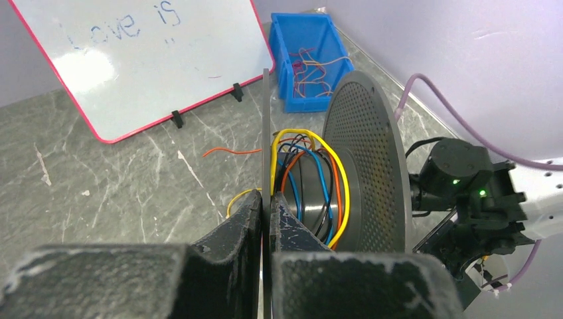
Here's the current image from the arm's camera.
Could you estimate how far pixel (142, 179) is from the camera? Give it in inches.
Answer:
Around 21.5 in.
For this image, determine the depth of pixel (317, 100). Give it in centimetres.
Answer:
Around 64.4 cm.
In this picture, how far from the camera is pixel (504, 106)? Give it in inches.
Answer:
Around 26.1 in.
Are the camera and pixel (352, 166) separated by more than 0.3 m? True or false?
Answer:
False.
